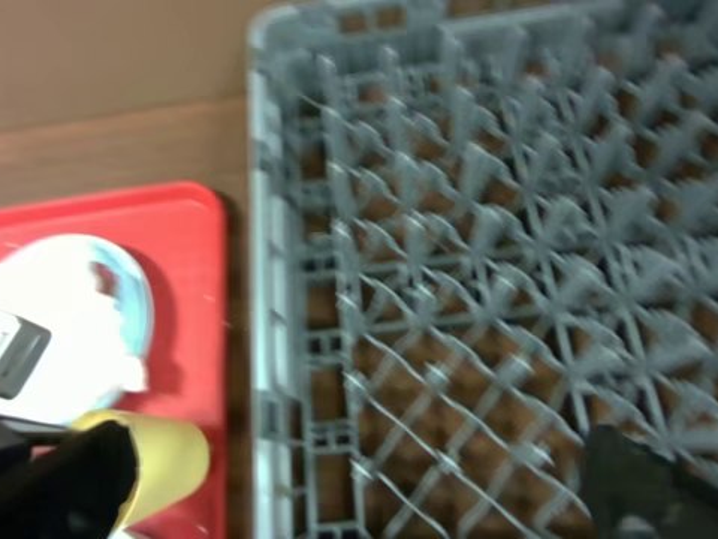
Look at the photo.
Question: Need depth of pixel (190, 342) from the camera.
Answer: Its depth is about 42.3 centimetres.

Question: Pick the nearer of pixel (427, 484) and pixel (44, 241).
Answer: That would be pixel (427, 484).

Question: Give the depth of pixel (305, 186) relative to the camera.
Answer: I'd estimate 44.8 centimetres.

Question: Tell me the distance from the viewpoint to pixel (494, 231).
Answer: 38.4 centimetres, roughly.

Question: Find the distance between pixel (35, 400) and the camera.
Answer: It's roughly 37.8 centimetres from the lens.

Question: Can you measure pixel (427, 484) to pixel (190, 342)?
Answer: About 22.8 centimetres.

Question: How much distance separates the camera from pixel (459, 105)?
Answer: Approximately 42.2 centimetres.

